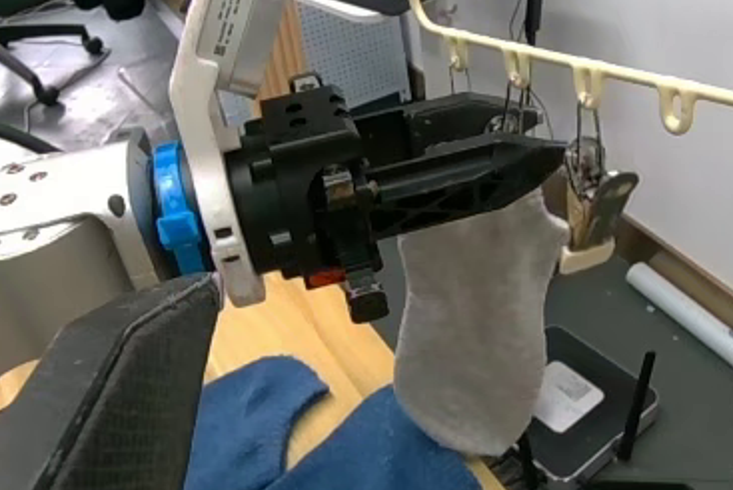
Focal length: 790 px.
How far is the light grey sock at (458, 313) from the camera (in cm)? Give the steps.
Real span ~ 6.6 cm
Endpoints: (409, 305), (542, 329)
Span in the image = sqrt((542 - 409)**2 + (329 - 305)**2) = 135 px
Depth = focal length * real span / span in the image = 790 * 6.6 / 135 = 38.6 cm
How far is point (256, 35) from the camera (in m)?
0.238
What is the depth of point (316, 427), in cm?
44.5
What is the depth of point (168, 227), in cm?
23.9
